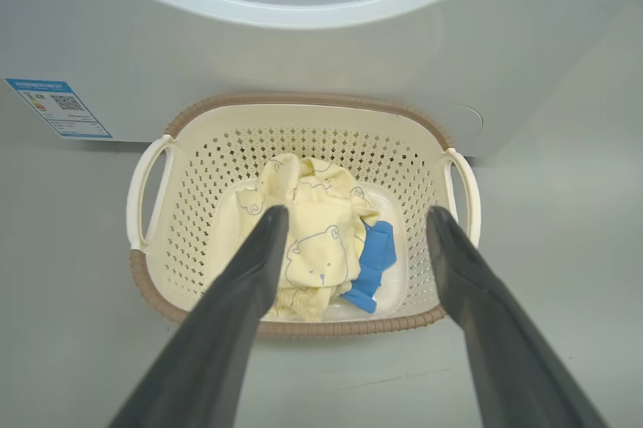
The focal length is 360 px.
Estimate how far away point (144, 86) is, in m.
0.369
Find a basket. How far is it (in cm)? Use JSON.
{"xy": [372, 136], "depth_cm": 41.9}
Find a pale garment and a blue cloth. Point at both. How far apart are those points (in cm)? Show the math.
Pale garment: pixel (306, 183), depth ≈ 36.1 cm
Blue cloth: pixel (378, 257), depth ≈ 41.4 cm
Offset across the image ≈ 11.5 cm
Depth offset = 41.4 − 36.1 = 5.3 cm
Distance = √(offset across the image² + depth offset²) = √(11.5² + 5.3²) = 12.7 cm
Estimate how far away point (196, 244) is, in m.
0.394
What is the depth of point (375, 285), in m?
0.406
